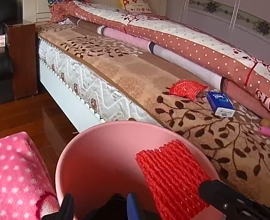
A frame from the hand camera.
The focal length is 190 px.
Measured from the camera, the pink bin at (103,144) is 29.5 cm away.
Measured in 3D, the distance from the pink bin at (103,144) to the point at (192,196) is 16.9 cm.
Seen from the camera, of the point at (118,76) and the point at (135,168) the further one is the point at (118,76).
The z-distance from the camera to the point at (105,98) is 65.0 cm.
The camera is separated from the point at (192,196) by 16.9 cm.
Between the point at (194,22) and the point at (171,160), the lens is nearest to the point at (171,160).
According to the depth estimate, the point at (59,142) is 95.8 cm from the camera.
